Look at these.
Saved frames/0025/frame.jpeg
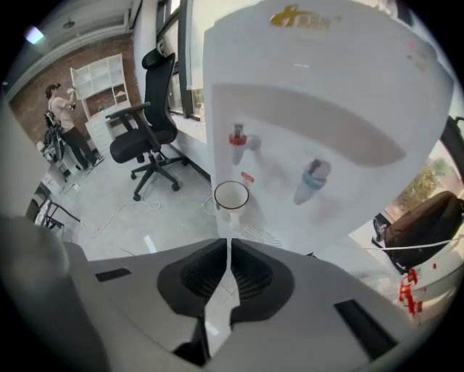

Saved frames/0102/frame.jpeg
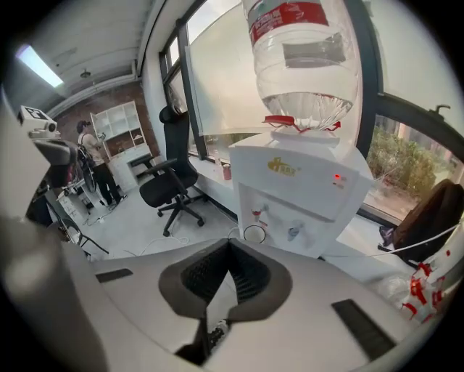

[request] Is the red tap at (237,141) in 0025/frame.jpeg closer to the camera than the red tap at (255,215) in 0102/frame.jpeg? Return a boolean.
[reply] true
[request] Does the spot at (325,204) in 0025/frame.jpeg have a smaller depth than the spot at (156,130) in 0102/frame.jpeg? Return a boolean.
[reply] true
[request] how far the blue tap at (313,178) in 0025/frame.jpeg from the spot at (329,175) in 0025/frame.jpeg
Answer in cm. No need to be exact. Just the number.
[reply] 2
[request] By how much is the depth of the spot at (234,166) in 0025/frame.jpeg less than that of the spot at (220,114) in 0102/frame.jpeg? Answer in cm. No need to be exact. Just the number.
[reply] 85
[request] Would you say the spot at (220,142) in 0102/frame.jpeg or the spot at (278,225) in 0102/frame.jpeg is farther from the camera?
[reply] spot at (220,142) in 0102/frame.jpeg
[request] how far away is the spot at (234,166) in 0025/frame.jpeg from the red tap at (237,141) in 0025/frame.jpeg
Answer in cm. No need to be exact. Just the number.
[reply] 10
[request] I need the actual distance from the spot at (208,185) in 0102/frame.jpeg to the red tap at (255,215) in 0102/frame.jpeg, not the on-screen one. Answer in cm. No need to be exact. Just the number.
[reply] 100
